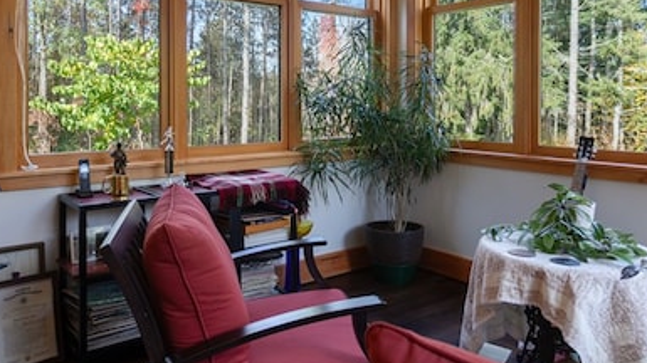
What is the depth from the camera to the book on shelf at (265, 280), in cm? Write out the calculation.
Edges: (241, 276), (283, 276)
Physical span parallel to the image plane ~ 22.9 cm
Span in the image = 283 - 241 = 42 px
Focal length ~ 510 px
Depth = focal length * physical span / span in the image = 510 * 22.9 / 42 = 278.1 cm
